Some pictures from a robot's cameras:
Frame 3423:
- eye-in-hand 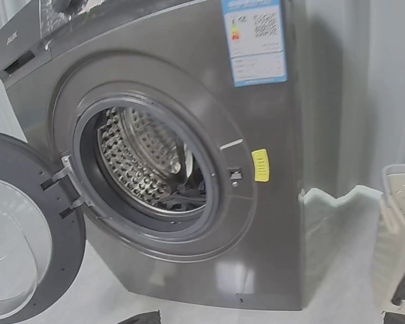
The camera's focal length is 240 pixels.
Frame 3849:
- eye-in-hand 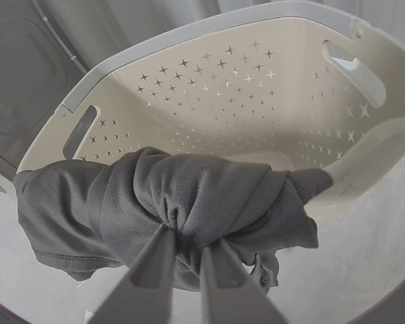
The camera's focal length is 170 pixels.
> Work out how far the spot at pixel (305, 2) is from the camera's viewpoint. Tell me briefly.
The depth is 142 mm.
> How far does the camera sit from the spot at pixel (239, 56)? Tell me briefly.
About 238 mm from the camera.
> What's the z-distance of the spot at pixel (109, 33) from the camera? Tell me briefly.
About 452 mm.
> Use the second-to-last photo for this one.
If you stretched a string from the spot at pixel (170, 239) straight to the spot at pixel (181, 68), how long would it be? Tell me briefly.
366 mm
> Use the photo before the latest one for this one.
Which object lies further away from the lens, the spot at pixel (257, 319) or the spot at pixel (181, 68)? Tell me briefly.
That's the spot at pixel (257, 319).
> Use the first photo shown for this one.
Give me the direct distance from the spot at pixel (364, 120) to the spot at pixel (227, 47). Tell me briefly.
Straight line: 748 mm.
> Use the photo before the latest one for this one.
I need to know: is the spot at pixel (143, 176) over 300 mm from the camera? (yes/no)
Yes
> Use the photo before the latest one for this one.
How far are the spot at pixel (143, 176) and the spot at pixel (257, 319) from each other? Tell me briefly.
approx 527 mm
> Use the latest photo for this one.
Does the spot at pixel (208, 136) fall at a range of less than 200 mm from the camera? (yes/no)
No
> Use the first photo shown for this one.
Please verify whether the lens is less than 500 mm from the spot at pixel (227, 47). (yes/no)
Yes
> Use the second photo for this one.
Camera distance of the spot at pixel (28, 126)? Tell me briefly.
The spot at pixel (28, 126) sits about 262 mm away.
